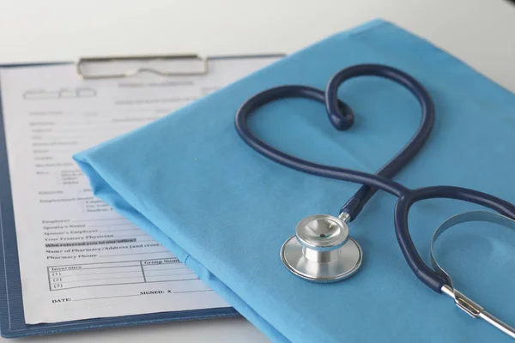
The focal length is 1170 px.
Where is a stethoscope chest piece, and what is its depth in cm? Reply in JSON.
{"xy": [322, 249], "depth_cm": 63.3}
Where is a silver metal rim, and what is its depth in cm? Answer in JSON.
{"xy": [306, 261], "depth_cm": 65.0}
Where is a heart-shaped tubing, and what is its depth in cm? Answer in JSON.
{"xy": [408, 148], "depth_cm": 72.4}
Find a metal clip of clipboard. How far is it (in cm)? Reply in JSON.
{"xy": [141, 68], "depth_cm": 89.5}
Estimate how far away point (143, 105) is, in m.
0.857
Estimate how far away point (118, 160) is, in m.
0.717
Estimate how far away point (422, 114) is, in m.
0.758
